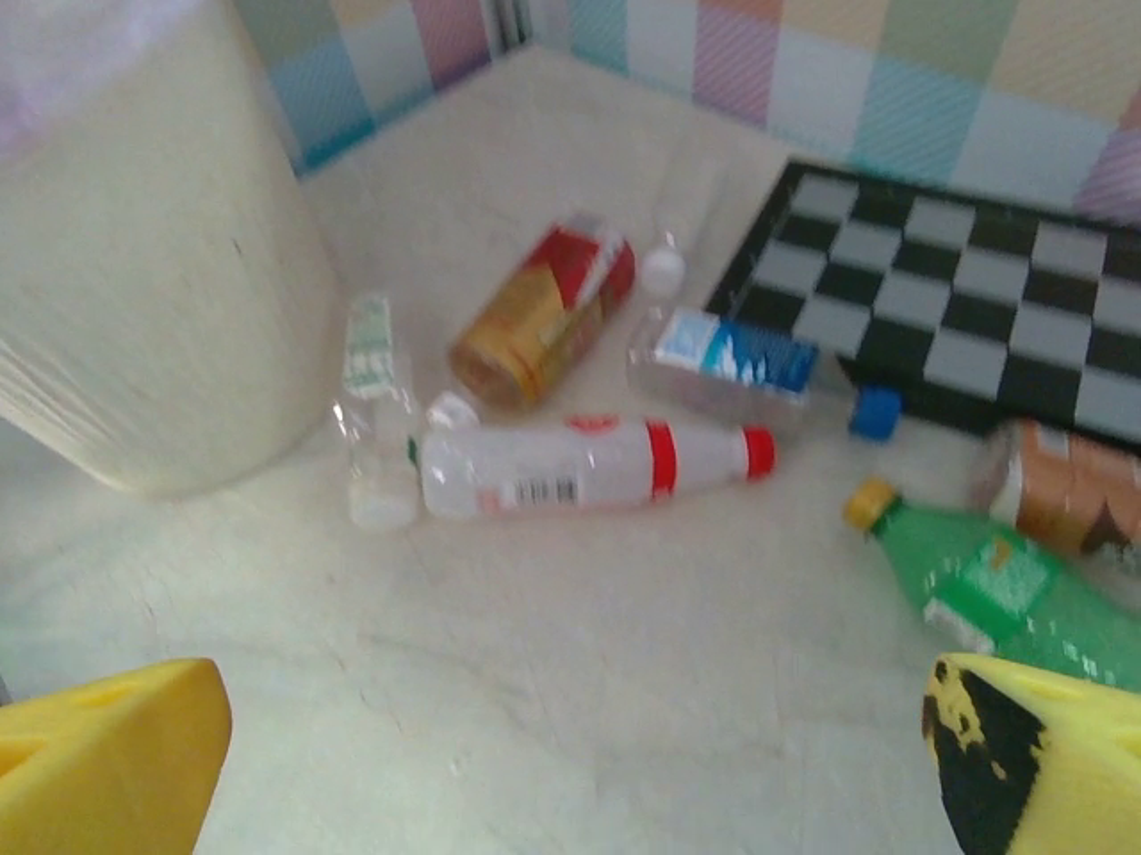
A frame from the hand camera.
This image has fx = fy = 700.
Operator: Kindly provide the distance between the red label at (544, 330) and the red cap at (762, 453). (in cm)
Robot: 15.3
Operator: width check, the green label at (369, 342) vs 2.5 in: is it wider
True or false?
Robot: False
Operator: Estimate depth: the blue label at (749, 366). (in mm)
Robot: 412
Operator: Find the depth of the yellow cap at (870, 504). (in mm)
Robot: 364
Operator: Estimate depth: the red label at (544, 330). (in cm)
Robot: 44.5
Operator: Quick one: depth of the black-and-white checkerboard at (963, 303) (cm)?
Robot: 43.8
